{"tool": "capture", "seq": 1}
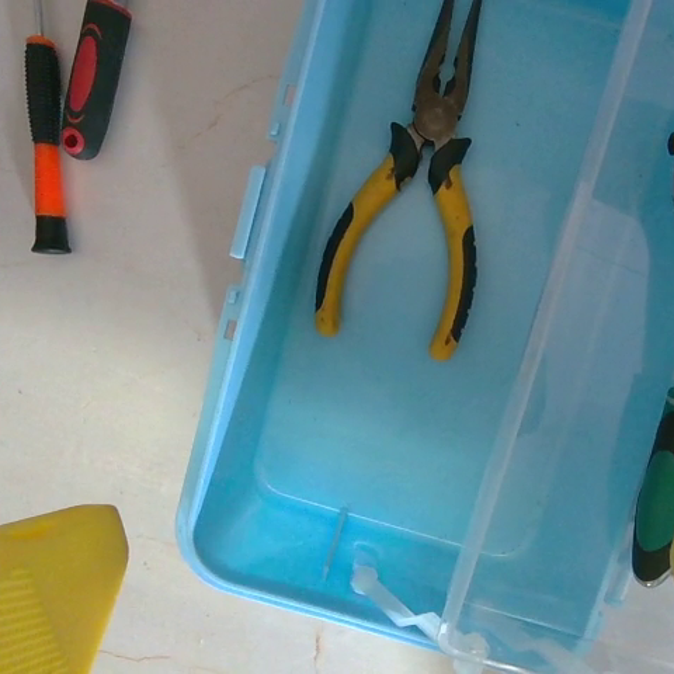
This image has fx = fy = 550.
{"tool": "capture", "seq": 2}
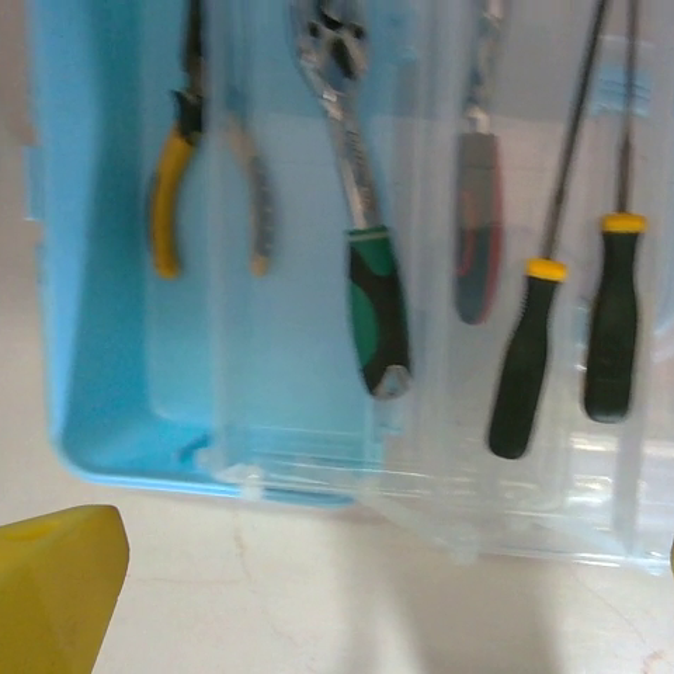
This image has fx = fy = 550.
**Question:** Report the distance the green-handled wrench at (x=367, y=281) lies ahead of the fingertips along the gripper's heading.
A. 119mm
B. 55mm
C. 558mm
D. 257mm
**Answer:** A. 119mm

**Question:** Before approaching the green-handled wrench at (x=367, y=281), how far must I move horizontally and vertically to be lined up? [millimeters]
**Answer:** 11mm left; 0mm up.

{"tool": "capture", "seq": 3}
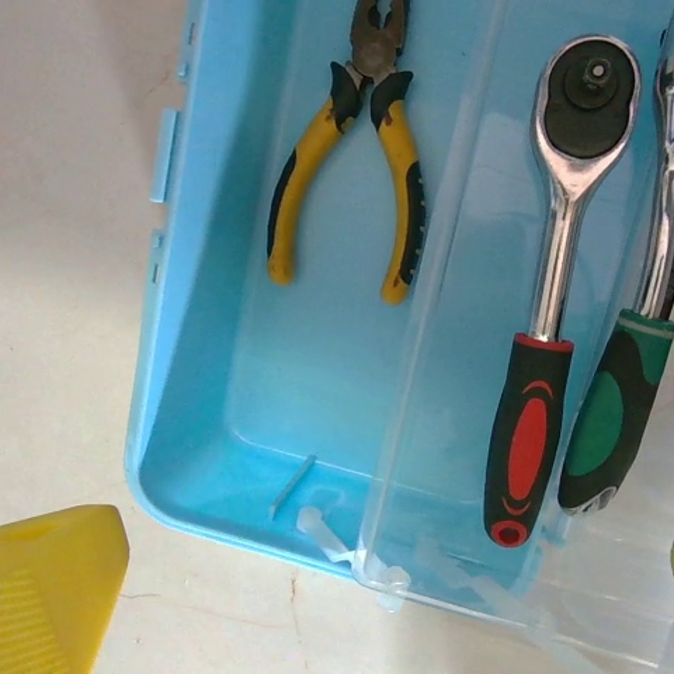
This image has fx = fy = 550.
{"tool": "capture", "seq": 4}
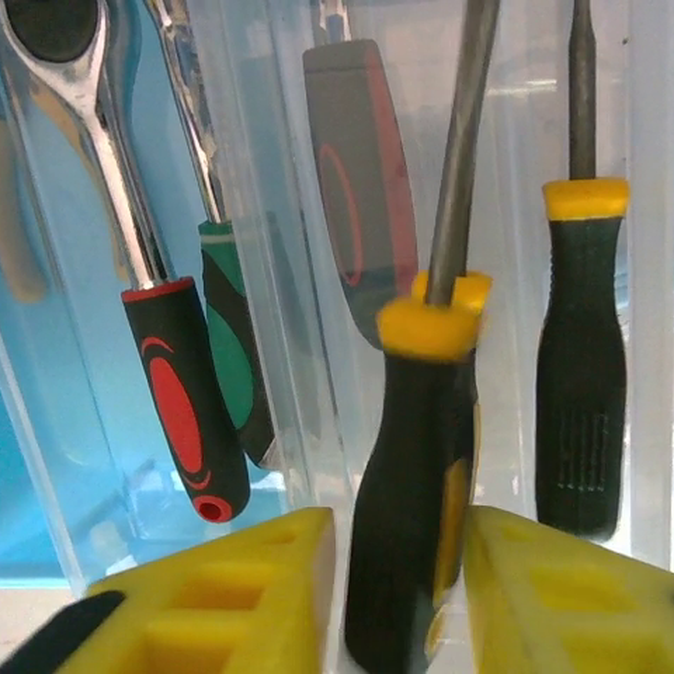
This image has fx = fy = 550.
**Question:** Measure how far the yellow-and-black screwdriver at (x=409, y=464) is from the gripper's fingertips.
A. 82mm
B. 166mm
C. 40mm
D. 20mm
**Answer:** D. 20mm

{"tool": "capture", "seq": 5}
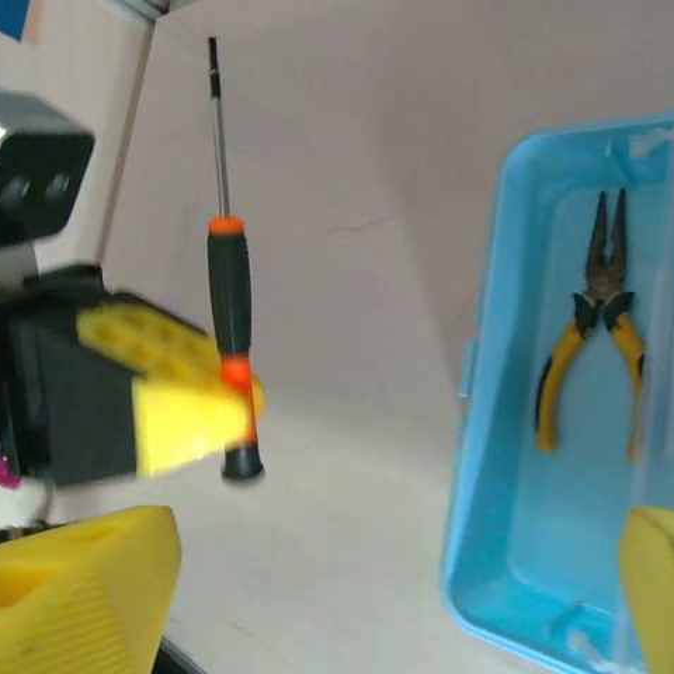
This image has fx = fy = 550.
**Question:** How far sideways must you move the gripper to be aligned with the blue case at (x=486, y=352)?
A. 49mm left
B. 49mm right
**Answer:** B. 49mm right

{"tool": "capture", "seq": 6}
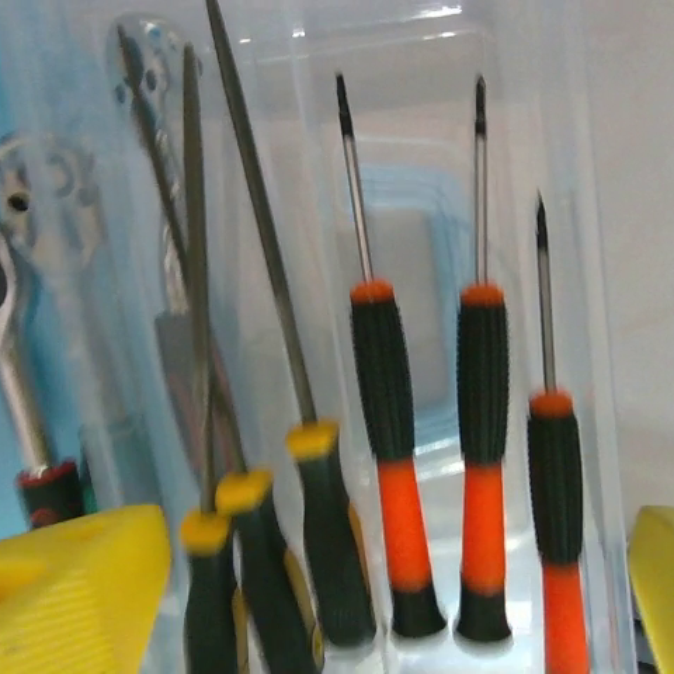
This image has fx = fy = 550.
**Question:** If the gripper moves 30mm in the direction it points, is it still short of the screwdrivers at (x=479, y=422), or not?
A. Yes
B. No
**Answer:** A. Yes

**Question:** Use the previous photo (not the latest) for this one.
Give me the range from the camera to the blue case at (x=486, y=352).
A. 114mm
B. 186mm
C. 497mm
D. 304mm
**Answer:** D. 304mm

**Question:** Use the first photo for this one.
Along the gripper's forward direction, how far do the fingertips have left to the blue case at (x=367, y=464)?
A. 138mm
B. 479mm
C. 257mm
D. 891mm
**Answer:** A. 138mm

